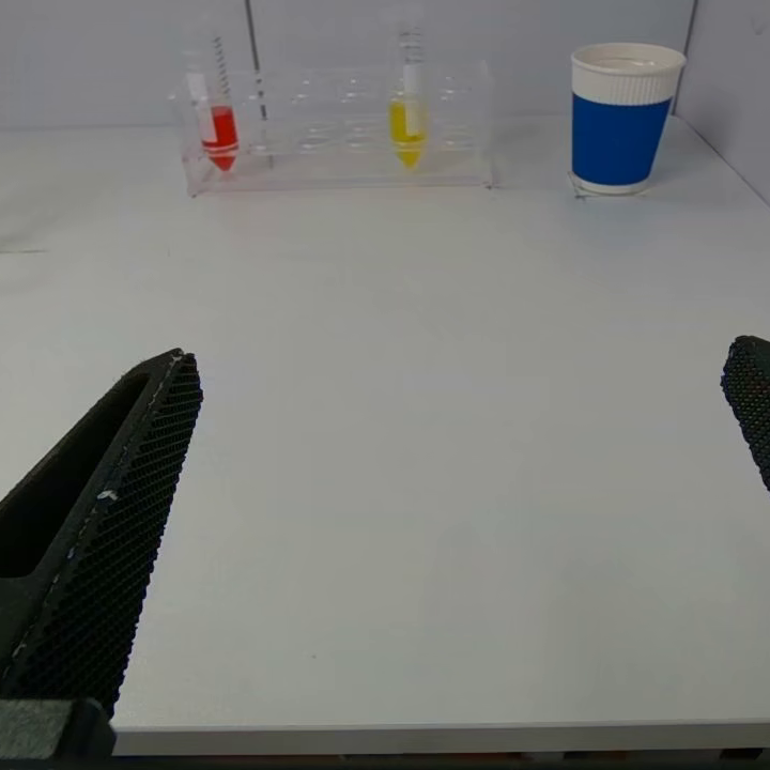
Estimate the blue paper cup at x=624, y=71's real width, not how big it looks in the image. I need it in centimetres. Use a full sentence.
A gripper closing on the blue paper cup at x=624, y=71 needs an opening of about 6.4cm.
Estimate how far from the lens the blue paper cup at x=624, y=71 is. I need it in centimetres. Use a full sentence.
The distance from the camera to the blue paper cup at x=624, y=71 is 45.6cm.
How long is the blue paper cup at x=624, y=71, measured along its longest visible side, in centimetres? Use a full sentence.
The actual length of the blue paper cup at x=624, y=71 is close to 11.1cm.
